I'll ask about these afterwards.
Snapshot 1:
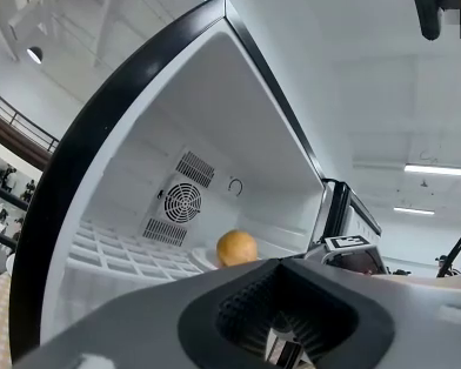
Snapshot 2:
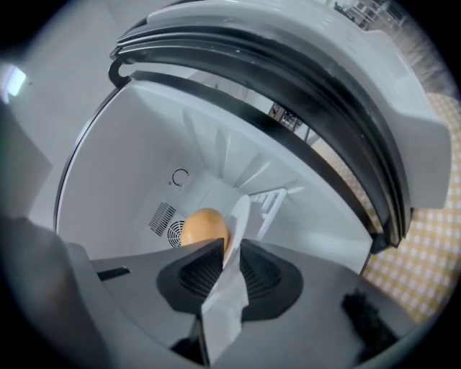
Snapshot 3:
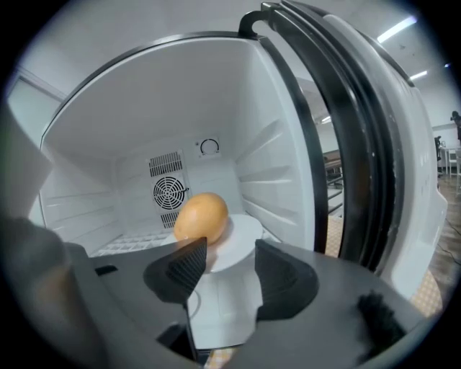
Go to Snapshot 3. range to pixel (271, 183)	117 mm.
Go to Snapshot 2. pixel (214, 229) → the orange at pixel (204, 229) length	12 mm.
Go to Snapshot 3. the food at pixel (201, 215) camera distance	120 mm.
